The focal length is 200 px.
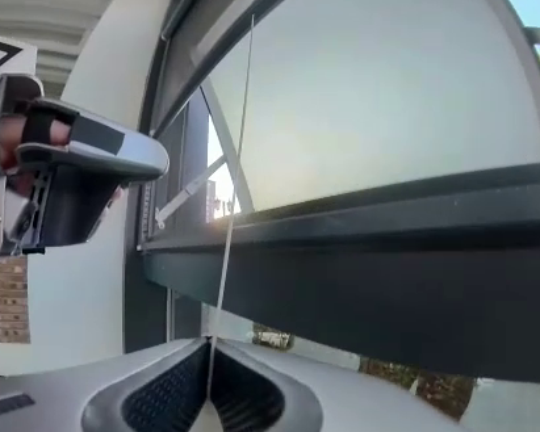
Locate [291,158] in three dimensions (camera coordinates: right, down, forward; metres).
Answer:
(0.059, -0.153, 0.543)

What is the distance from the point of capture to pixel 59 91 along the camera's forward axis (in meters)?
0.913

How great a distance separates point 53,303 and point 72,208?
1.417 feet

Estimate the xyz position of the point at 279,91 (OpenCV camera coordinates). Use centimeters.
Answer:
(3.8, -32.8, 50.5)

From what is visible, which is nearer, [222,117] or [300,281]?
[300,281]

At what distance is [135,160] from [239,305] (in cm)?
16.0

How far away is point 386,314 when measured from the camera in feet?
0.357

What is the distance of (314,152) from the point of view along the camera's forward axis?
50.2cm

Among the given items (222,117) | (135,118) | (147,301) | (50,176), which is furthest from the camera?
(222,117)

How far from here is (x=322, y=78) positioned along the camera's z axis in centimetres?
43.8

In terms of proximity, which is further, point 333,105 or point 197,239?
point 333,105

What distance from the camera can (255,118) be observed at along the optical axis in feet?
1.870

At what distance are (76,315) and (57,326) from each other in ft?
0.197

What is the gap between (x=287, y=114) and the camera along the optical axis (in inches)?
20.24

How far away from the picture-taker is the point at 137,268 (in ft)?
1.334

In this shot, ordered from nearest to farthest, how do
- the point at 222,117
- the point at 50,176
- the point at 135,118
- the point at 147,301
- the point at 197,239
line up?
the point at 50,176
the point at 197,239
the point at 147,301
the point at 135,118
the point at 222,117

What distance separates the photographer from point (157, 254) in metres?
0.350

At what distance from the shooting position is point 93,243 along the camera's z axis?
358mm

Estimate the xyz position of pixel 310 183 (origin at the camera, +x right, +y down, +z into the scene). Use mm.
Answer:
(105, -84, 528)

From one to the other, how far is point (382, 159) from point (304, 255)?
1.219 feet

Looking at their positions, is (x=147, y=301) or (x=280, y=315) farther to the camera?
(x=147, y=301)

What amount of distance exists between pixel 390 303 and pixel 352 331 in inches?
1.20

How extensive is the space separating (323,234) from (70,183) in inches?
7.57
